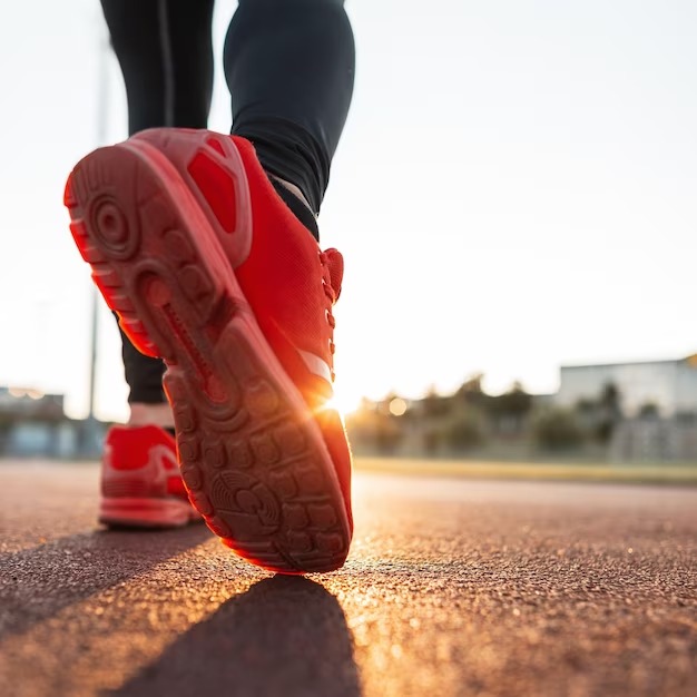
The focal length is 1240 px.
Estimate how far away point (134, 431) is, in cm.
95.3
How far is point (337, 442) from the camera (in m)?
0.693
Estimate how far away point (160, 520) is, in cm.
95.4
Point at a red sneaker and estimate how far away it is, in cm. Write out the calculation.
Location: (228, 333)
Edge pixels: (148, 133), (322, 570)
Size in pixels = √((322 - 148)² + (570 - 133)²) = 470 px
Real size ≈ 26.0 cm
Distance = focal length × real size / size in pixels = 1240 × 26.0 / 470 = 68.6 cm
